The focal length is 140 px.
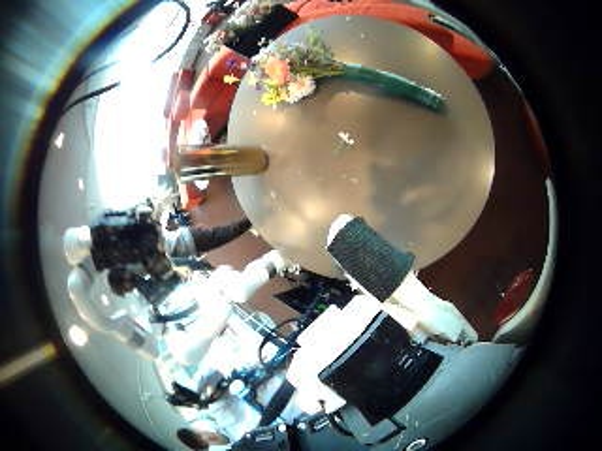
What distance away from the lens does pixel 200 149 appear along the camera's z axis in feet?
0.937

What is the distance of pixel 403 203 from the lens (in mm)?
266

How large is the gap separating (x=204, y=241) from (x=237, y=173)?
870 millimetres

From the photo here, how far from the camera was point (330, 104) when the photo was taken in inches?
11.21

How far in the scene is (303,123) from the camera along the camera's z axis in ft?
1.124

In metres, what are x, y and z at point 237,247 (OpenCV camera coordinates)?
(-1.022, 0.430, 2.363)

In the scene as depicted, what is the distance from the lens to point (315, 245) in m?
0.446

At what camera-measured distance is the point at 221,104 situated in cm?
119.4

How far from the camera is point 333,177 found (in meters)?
0.346

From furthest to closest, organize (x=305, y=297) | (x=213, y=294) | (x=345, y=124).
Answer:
1. (x=305, y=297)
2. (x=213, y=294)
3. (x=345, y=124)

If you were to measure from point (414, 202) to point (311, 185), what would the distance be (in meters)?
0.263

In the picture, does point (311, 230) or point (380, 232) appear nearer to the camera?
point (380, 232)

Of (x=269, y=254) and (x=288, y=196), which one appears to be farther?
(x=269, y=254)

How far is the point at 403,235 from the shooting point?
0.930 ft

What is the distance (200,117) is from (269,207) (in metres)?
1.836

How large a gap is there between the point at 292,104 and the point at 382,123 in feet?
0.847

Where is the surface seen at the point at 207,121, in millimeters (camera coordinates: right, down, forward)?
(-1127, -1292, 1371)

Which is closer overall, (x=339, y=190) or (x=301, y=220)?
(x=339, y=190)

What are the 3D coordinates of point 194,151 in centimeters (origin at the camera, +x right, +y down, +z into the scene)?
(-24.7, -17.3, 27.5)

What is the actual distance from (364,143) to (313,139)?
0.134 meters

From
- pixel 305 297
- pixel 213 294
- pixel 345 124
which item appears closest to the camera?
pixel 345 124

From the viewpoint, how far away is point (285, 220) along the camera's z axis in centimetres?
49.2

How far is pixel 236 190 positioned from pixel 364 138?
1.818 ft
